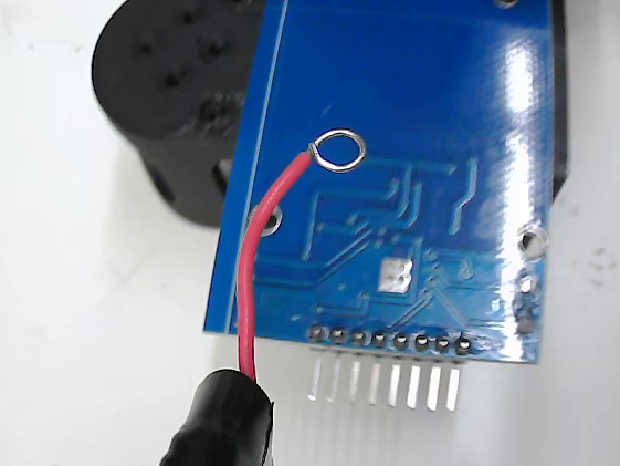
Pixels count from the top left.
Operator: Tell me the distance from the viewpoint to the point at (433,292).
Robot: approx. 197mm
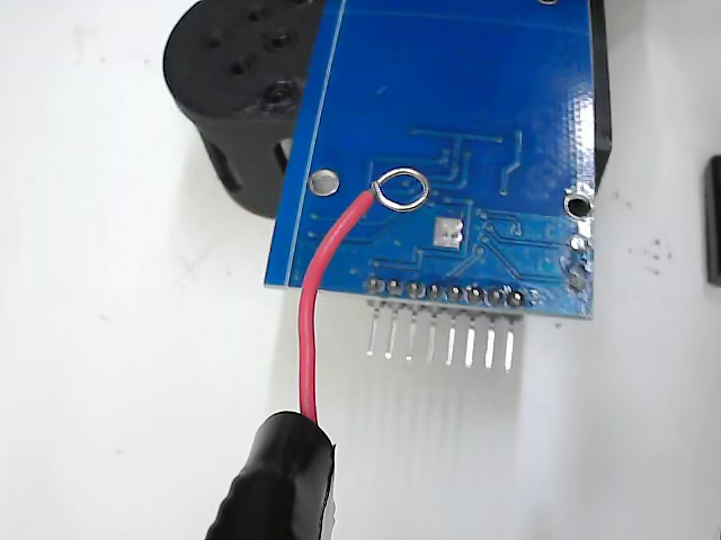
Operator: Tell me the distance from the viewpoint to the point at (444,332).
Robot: approx. 278mm
